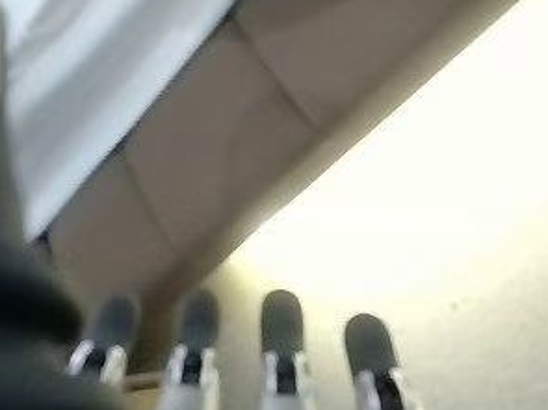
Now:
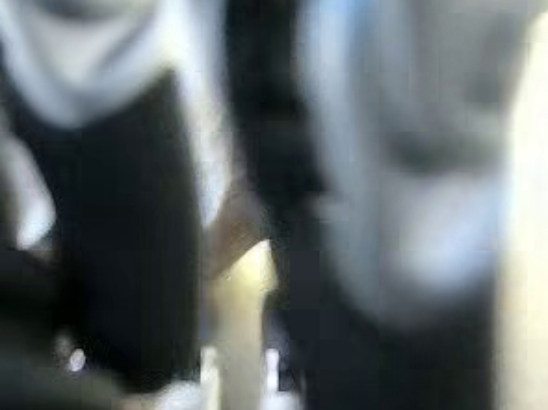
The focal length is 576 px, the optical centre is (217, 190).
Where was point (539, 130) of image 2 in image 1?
[510, 122]
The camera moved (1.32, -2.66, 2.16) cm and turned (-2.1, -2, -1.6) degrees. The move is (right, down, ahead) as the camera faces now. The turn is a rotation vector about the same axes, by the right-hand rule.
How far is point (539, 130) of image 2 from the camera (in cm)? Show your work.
Match in image 1: (510, 122)
Lens distortion: too large to triangulate
Estimated depth ≈ 58.9 cm
